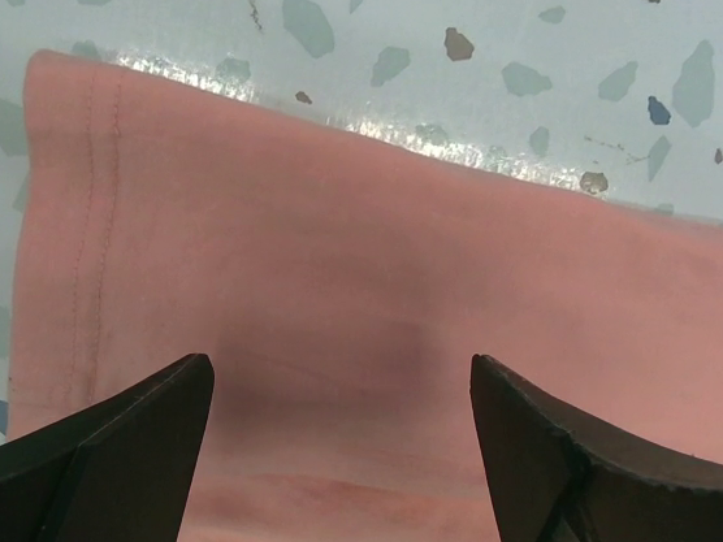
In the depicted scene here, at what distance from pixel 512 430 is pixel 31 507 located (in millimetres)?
85

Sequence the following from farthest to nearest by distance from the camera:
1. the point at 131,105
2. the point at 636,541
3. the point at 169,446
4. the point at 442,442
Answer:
the point at 442,442
the point at 131,105
the point at 169,446
the point at 636,541

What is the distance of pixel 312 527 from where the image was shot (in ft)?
0.618

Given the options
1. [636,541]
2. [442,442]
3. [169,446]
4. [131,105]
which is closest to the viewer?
[636,541]

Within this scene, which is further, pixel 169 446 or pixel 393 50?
pixel 393 50

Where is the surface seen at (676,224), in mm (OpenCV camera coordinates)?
(113, -17, 179)

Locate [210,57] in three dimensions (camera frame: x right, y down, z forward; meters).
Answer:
(-0.047, -0.066, 0.157)

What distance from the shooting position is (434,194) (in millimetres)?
170

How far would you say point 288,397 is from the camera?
0.178 meters

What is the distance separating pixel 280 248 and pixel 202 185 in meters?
0.032

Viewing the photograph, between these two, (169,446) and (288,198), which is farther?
(288,198)

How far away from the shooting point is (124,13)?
0.153m

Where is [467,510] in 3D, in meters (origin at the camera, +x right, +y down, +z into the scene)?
(0.041, 0.093, 0.193)

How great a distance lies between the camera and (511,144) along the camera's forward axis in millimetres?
169

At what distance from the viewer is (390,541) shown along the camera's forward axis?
0.193 meters

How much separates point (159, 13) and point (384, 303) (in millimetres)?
114

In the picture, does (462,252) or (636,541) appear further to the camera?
(462,252)

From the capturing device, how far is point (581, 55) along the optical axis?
0.544 ft

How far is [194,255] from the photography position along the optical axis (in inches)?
6.58

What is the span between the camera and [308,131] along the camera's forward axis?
16.3 cm

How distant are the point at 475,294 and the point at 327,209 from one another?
0.059 m

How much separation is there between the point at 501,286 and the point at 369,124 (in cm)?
7.2

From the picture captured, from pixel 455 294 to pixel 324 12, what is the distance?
0.101 m
